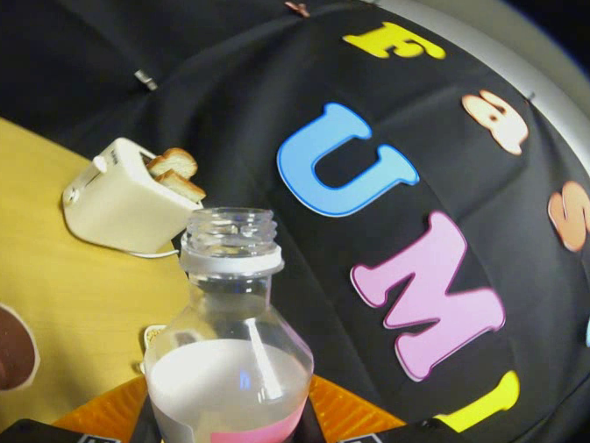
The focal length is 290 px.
[request] Which is the closer of the two, the bottle near <231, 384> or the point at <383, 312>? Answer in a sentence.
[reply] That's the bottle near <231, 384>.
[request] Quick one: depth of the cream toaster near <121, 200>? Report lengths in m. Tell me briefly.
[reply] Around 0.354m.
[request] How far is the point at <250, 239> from where the picture was taken? Report lengths in m. Answer in a sentence.
[reply] Its depth is about 0.085m.
